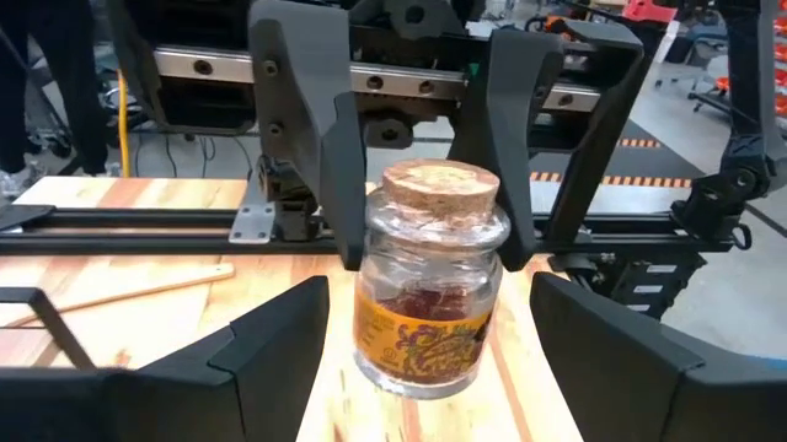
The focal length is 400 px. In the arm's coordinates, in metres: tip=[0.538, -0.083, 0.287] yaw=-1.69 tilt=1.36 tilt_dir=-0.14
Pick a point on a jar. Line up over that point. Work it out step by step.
Jar: pixel (428, 301)
Going straight down, the gripper lands at: (433, 294)
Gap right in the picture ≈ -0.003 m
Gap up in the picture ≈ -0.010 m
Picture right, in the arm's axes = (cos(yaw), sin(yaw)) = (cos(-1.69), sin(-1.69)) = (-0.119, -0.993)
Picture up, in the arm's axes = (-sin(yaw), cos(yaw)) = (0.993, -0.119)
Move = gap right × picture right + gap up × picture up = -0.003 × (-0.119, -0.993) + (-0.010) × (0.993, -0.119) = (-0.010, 0.004) m
Goal = tip + move = (0.538, -0.083) + (-0.010, 0.004) = (0.528, -0.079) m
Length of the move = √((-0.010)² + 0.004²) = 0.011 m
Lined up before the move (within 0.02 m)? 0.011 < 0.02, so yes
